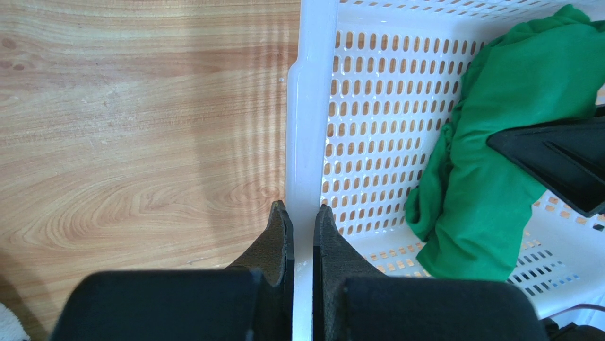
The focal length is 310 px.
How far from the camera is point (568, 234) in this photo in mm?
297

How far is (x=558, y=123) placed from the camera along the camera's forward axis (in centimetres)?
20.7

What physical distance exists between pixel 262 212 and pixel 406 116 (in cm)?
14.0

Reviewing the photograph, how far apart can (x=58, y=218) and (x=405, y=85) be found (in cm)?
25.9

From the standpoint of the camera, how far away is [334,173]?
0.24 meters

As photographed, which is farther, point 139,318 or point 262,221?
point 262,221

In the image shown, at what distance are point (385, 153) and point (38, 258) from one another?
260 millimetres

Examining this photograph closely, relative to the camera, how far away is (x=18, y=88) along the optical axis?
163 millimetres

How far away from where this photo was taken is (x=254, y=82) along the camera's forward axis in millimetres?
206

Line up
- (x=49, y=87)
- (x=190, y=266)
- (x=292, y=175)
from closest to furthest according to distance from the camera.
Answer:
(x=292, y=175), (x=49, y=87), (x=190, y=266)

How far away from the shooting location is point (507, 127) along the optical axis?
0.22m

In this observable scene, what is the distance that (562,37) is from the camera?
204mm

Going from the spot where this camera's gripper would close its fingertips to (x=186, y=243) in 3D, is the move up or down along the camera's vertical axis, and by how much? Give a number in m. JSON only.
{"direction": "down", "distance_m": 0.035}

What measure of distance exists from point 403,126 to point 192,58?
0.17 metres

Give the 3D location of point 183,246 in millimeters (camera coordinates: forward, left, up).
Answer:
(236, 95, -56)

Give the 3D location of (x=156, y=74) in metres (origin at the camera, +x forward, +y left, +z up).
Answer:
(0.184, 0.090, 0.059)

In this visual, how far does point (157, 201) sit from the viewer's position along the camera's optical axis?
21.5 cm

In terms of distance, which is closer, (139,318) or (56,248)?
(139,318)

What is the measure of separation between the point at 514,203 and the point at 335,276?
9.02 inches

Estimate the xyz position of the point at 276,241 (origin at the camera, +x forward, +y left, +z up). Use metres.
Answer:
(0.096, 0.009, -0.021)

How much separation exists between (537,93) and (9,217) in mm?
352

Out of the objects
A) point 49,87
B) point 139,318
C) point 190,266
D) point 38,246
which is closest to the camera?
point 139,318

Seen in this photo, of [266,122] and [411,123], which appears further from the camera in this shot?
[411,123]

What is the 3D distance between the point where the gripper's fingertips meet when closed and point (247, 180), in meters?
0.10

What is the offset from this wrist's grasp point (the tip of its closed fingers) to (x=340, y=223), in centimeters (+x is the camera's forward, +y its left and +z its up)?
(11.8, -3.0, -2.5)

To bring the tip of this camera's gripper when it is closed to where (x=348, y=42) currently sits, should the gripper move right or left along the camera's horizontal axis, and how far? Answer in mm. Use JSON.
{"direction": "right", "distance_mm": 29}

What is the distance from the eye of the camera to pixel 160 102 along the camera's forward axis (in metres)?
0.19
